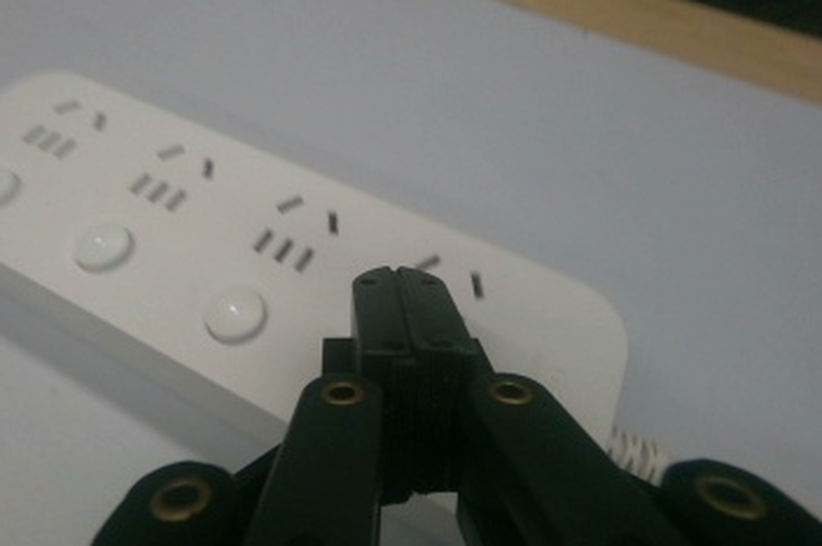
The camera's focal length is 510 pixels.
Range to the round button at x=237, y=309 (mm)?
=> 123 mm.
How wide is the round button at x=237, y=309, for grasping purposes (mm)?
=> 14 mm.
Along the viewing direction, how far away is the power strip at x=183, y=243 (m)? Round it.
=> 0.13 m.
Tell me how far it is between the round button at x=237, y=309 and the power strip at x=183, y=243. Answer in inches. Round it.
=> 1 in.
